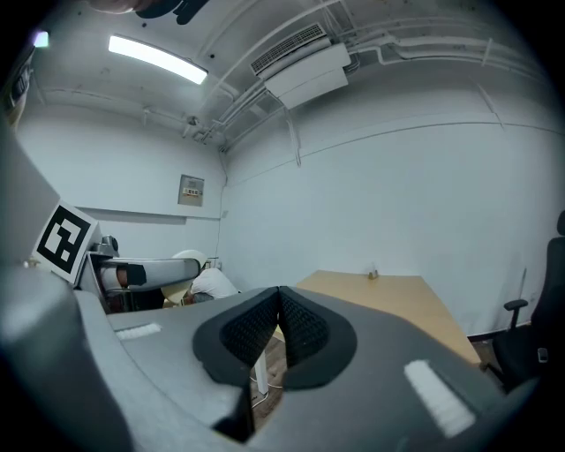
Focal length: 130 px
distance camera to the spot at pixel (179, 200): 1.83 m
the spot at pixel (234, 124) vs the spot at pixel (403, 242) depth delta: 1.06 m
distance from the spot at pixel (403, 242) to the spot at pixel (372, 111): 1.34 m
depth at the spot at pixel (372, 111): 1.00 m
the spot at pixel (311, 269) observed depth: 1.36 m
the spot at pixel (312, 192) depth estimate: 1.40 m
